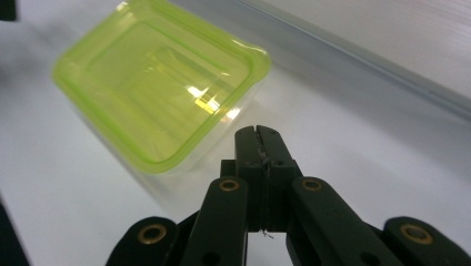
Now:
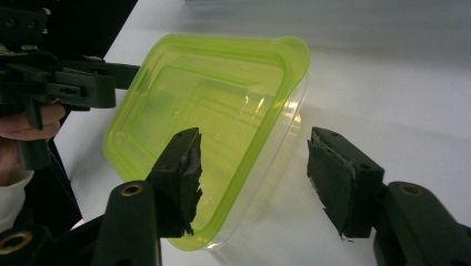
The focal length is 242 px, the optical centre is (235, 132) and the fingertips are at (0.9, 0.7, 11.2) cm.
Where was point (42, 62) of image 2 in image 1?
out of view
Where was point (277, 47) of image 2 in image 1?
[250, 52]
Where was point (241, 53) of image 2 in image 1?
[222, 45]
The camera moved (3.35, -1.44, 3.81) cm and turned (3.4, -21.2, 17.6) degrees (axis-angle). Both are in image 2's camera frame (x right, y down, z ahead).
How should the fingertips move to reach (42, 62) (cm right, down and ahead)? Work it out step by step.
In image 1: out of view, so can't triangulate
Depth: about 21.2 cm
Right of the camera = (x - centre x) * depth / focal length = (42 - 235) * 21.2 / 242 = -16.9 cm
Down from the camera = (y - centre y) * depth / focal length = (62 - 132) * 21.2 / 242 = -6.1 cm
Offset = (right, down, depth) - fingertips = (-16.9, -6.1, 21.2) - (0.9, 0.7, 11.2) = (-17.8, -6.8, 10.0) cm
Is that point where the fingertips would close? no
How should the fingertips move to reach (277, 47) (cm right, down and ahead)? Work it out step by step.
In image 1: (250, 52)
Lens distortion: small
Corrected for the turn = (250, 52) rotated by (-3.4, 21.2, -17.6) degrees = (318, 47)
Parallax in x = 318 - 277 = 41 px
Pixels from centre = 318 - 235 = 83 px
Depth = (focal length * move right - pixels from centre * move ahead) / parallax = (242 * 3.35 - 83 * 3.81) / 41 = (810.7 - 316.23) / 41 = 494.47 / 41 = 12.1 cm
Right of the camera = (x - centre x) * depth / focal length = (277 - 235) * 12.1 / 242 = 2.1 cm
Down from the camera = (y - centre y) * depth / focal length = (47 - 132) * 12.1 / 242 = -4.2 cm
Offset = (right, down, depth) - fingertips = (2.1, -4.2, 12.1) - (0.9, 0.7, 11.2) = (1.2, -4.9, 0.9) cm
Is that point where the fingertips would close? no
